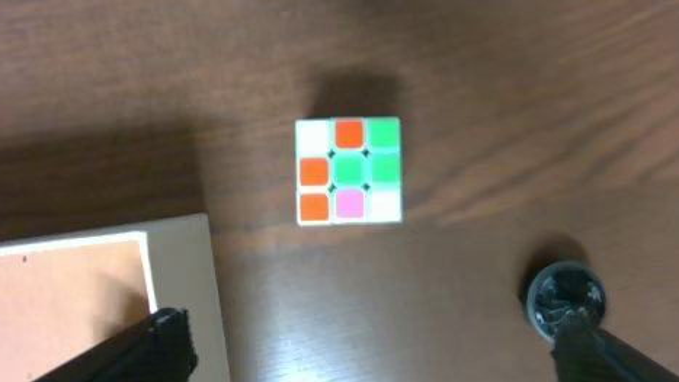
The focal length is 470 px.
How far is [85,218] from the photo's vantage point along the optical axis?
0.30m

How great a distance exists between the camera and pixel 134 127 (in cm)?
30.5

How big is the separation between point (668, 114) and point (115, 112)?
14.55 inches

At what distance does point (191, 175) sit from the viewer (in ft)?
1.00

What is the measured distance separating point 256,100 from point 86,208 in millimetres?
126

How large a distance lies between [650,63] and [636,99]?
0.03m

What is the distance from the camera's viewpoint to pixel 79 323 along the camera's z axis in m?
0.31

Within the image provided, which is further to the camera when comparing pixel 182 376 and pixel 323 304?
pixel 323 304

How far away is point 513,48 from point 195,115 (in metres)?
0.21

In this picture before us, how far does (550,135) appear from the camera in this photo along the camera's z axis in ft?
1.02

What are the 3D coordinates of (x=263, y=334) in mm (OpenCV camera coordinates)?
(-48, 92, 309)

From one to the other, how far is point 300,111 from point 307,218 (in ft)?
0.28

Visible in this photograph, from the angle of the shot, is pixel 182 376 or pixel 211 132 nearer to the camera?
pixel 182 376

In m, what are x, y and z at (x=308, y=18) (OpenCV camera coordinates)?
(-0.020, -0.113, 0.306)

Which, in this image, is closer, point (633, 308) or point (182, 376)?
point (182, 376)

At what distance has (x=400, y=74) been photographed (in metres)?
0.31

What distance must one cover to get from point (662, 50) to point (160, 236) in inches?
13.40

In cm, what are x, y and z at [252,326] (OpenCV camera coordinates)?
(-5.5, 8.7, 30.9)

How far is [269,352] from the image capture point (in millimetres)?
309

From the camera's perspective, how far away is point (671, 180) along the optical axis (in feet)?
1.02

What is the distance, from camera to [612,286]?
312 mm
